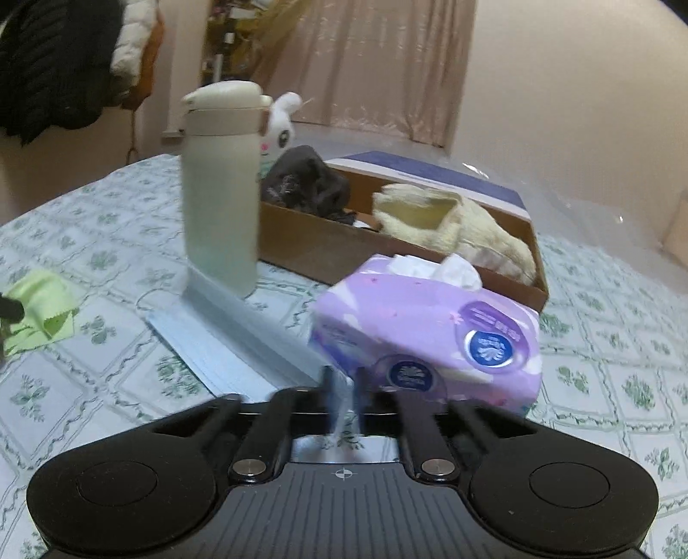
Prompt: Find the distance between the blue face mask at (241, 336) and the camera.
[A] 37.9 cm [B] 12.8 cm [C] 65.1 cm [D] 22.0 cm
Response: D

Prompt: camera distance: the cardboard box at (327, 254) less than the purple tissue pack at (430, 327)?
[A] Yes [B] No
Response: B

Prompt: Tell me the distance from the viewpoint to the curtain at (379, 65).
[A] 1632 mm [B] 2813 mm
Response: A

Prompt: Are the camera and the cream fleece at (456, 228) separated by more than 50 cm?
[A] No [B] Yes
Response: A

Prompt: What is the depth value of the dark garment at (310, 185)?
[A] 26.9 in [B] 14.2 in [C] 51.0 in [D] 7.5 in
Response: B

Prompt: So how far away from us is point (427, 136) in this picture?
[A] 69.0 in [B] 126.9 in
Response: A

